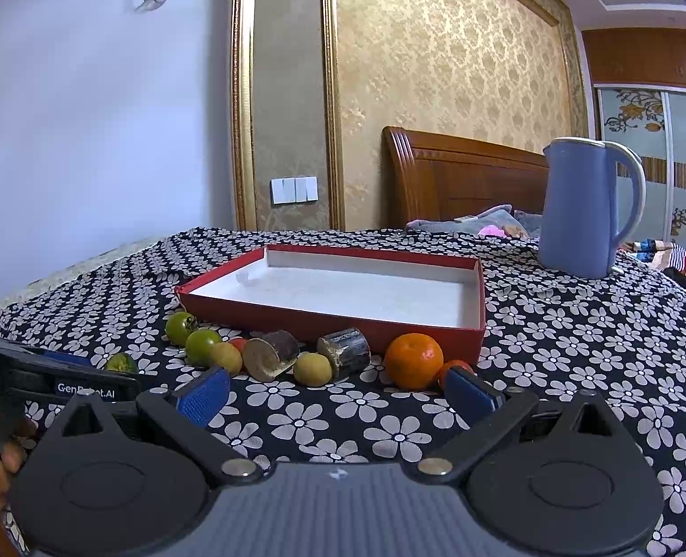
1. If I'm looking through this camera, how far away is the orange near (413, 361) in centimetres? Leave out the unit.
22.5
2. How far back from the lens is the spot at (172, 35) in centimetres? Leave out the unit.
86.4
3. What's the distance to the spot at (506, 116) from the camera position in centimetres? Leave out the unit.
167.2
4. Where along the depth axis is the spot at (185, 466), counting from the camera in centimetres? Leave out the unit.
5.1
5. what is distance of the spot at (481, 491) to the camera
Measure in centimetres. Leave out the unit.
4.5
6. Let me know the depth of the spot at (306, 193). Measure in centimetres. Leave out the unit.
119.1
7. Find the distance between the spot at (354, 252) and the camera. Measure in centimetres. Leave out the unit.
45.9
8. depth from camera for the spot at (318, 313)
Measure in centimetres. Leave out the unit.
27.8
